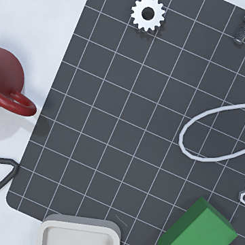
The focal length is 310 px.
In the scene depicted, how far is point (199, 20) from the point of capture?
0.32 m

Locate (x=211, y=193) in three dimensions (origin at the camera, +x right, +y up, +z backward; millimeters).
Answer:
(99, -78, -340)

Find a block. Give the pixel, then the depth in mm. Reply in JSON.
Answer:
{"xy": [199, 227], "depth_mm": 308}

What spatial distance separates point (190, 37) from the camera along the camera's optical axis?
326mm

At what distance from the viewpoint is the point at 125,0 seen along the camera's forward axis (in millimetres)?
328

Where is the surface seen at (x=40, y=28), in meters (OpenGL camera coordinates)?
(-0.089, 0.102, -0.338)

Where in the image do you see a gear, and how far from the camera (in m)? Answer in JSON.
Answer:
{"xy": [146, 8], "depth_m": 0.314}

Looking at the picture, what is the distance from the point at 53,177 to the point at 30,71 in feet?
0.40

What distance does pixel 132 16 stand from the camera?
0.31 meters

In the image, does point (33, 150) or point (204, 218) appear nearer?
point (204, 218)

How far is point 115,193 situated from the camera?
1.141 feet

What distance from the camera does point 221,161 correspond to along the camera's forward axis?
0.34 meters

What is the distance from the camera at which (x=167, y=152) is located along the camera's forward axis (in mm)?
339

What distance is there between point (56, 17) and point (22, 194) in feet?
0.66

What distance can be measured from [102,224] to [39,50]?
20.2cm

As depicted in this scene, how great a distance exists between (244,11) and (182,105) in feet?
0.38

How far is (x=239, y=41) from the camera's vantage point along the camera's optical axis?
0.31 m
